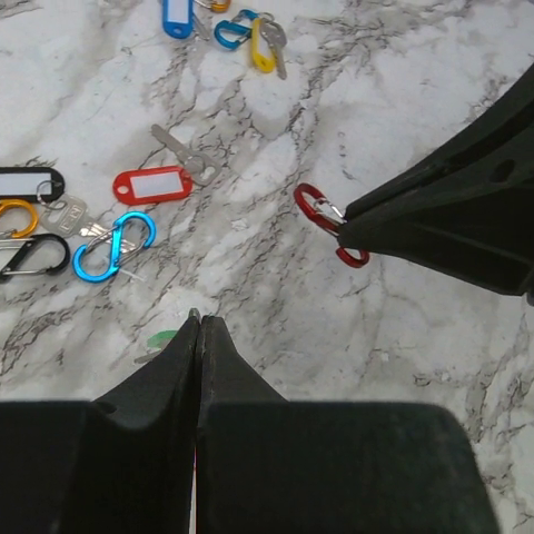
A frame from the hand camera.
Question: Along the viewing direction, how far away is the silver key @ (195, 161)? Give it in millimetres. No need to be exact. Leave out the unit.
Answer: 275

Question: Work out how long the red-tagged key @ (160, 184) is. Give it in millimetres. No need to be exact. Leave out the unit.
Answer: 47

